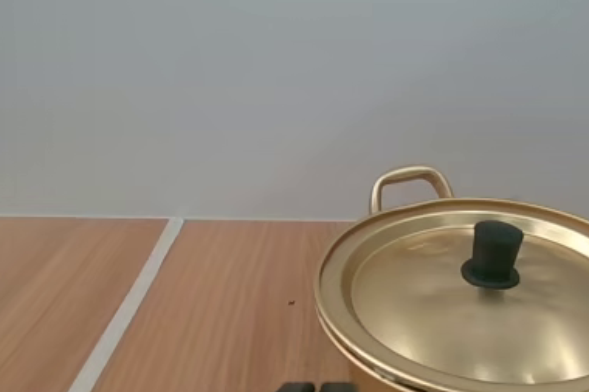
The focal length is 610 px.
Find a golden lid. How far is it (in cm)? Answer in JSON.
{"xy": [423, 302], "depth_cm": 27.4}
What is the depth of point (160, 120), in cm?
45.0
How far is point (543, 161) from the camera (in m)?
0.47
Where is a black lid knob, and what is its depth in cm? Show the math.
Pixel: (489, 268)
Endpoints: (489, 286), (496, 220)
Span in the image = √((496 - 489)² + (286 - 220)²) = 66 px
Actual span ≈ 3.1 cm
Depth = focal length · actual span / span in the image = 610 · 3.1 / 66 = 28.7 cm
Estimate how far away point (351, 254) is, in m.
0.31
